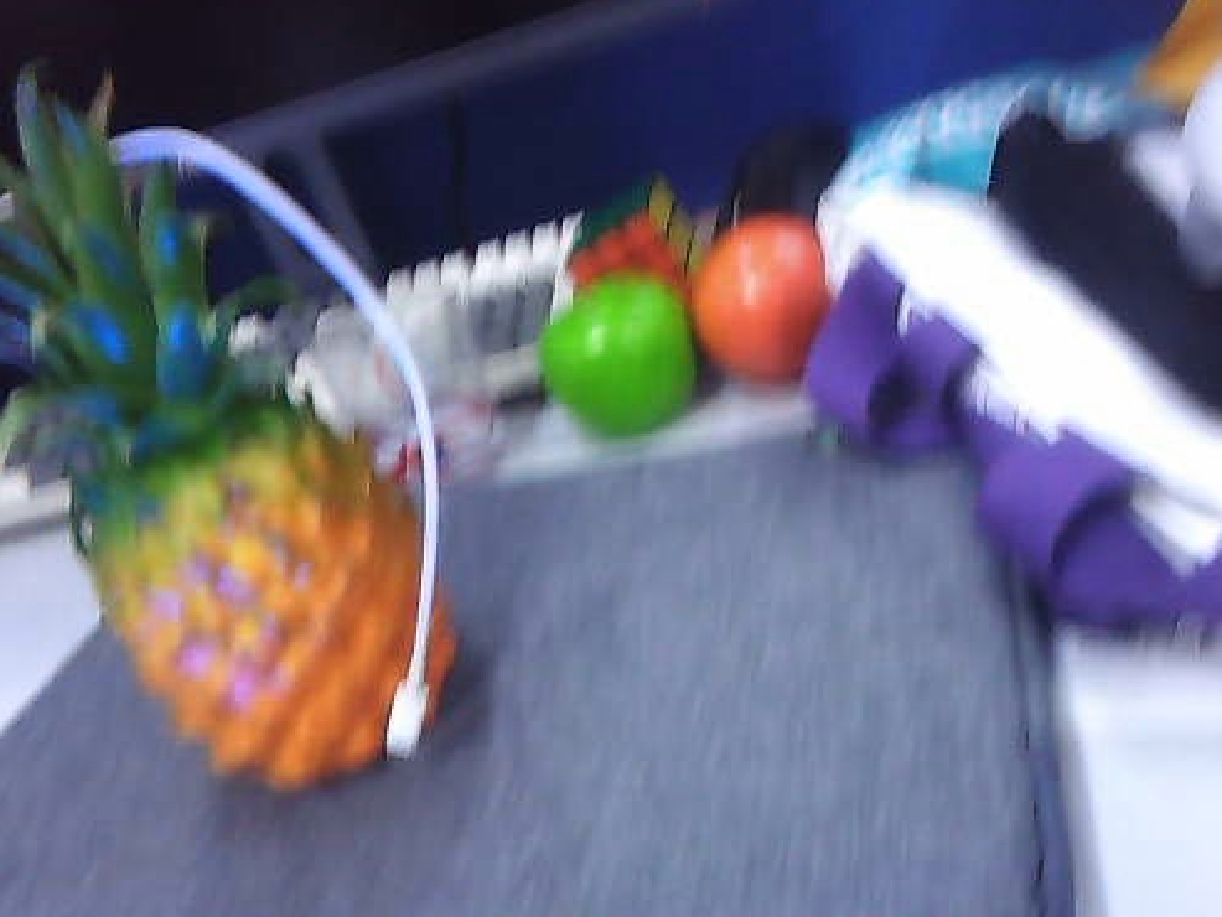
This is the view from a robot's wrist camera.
Not the length, the width: how wide is the green ball at 620,350? Answer: Maybe 7.8 centimeters.
Which is farther away in this picture, the green ball at 620,350 or the pineapple at 263,573? Answer: Farther: the green ball
Need depth of the red ball at 762,298 from the camera. Answer: I'd estimate 53.8 centimeters.
What distance is the gray bag at 732,722 from the camera at? Answer: Close to 34.0 centimeters.
